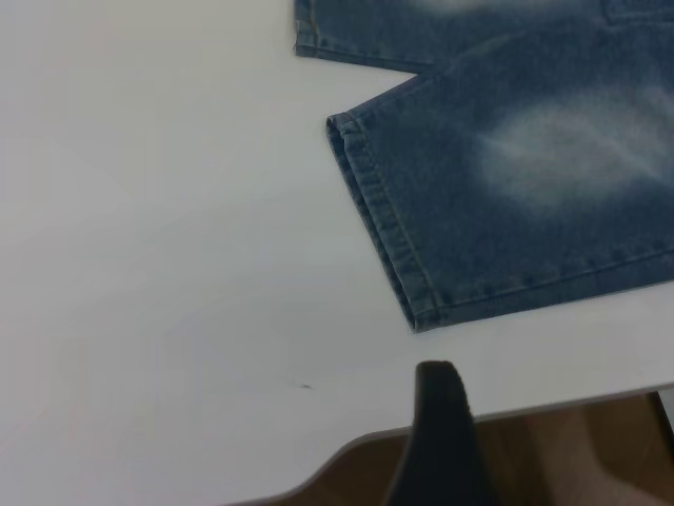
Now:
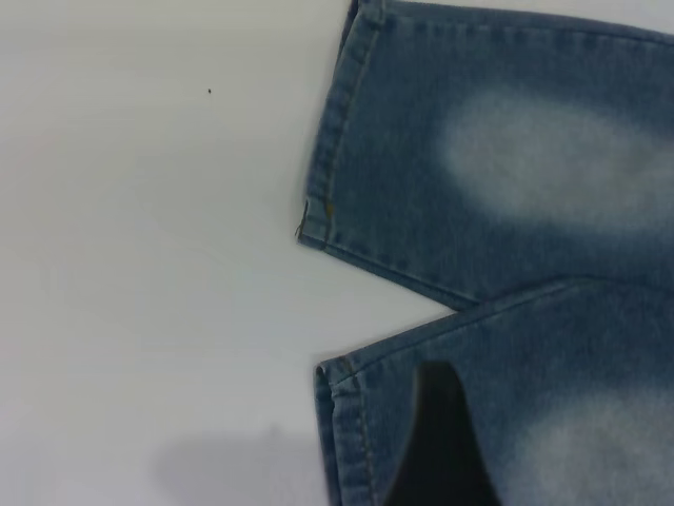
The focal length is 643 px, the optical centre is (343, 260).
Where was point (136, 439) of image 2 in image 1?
[211, 179]
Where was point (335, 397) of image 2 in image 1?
[343, 135]
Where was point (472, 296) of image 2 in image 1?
[432, 61]
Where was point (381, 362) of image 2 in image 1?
[373, 111]
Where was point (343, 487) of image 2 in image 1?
[362, 186]
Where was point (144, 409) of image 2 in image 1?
[213, 163]
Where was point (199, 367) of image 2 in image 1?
[245, 137]
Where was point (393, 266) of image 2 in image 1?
[370, 55]
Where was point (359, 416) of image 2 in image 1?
[364, 146]
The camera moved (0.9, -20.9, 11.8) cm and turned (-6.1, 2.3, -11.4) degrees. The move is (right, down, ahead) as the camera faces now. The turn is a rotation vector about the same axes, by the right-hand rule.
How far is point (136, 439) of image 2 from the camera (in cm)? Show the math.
In image 1: (211, 179)
Lens distortion: small
With the camera's turn undone = (211, 179) rotated by (6.1, -2.3, 11.4) degrees = (207, 80)
Disparity in y = 80 − 439 = -359 px
Pixels from centre = 80 − 260 = -180 px
Depth = (focal length × move down − pixels from centre × move ahead) / disparity = (643 × (-20.9) − (-180) × 11.8) / (-359) = (-13438.7 − (-2124)) / (-359) = -11314.7 / (-359) = 31.5 cm
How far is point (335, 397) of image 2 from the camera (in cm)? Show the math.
In image 1: (343, 135)
Lens distortion: small
With the camera's turn undone = (343, 135) rotated by (6.1, -2.3, 11.4) degrees = (349, 63)
Disparity in y = 63 − 397 = -334 px
Pixels from centre = 63 − 260 = -197 px
Depth = (focal length × move down − pixels from centre × move ahead) / disparity = (643 × (-20.9) − (-197) × 11.8) / (-334) = (-13438.7 − (-2324.6)) / (-334) = -11114.1 / (-334) = 33.3 cm
